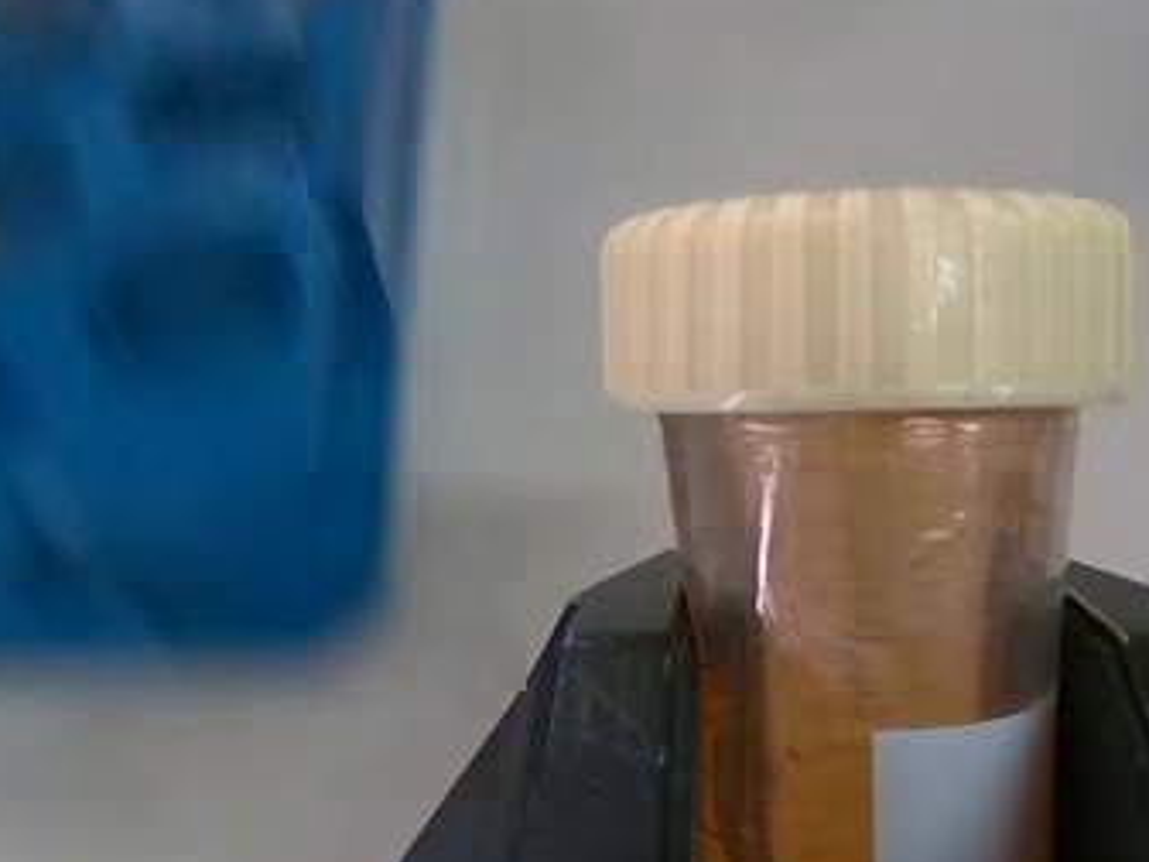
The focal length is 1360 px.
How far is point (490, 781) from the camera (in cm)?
7.0
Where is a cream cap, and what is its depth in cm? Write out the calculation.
Location: (832, 302)
Opposite edges: (605, 304), (1128, 296)
Apparent size = √((1128 − 605)² + (304 − 296)²) = 523 px
Actual size ≈ 3.1 cm
Distance from the camera = focal length × actual size / apparent size = 1360 × 3.1 / 523 = 8.1 cm
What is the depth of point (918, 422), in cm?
7.5
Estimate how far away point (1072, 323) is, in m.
0.076
